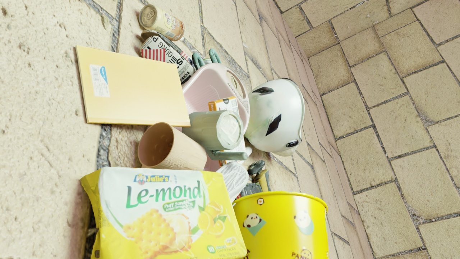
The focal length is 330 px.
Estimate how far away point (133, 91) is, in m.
0.605
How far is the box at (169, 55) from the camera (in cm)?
78.3
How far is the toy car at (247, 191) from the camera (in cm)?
88.5
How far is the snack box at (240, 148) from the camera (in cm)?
76.3
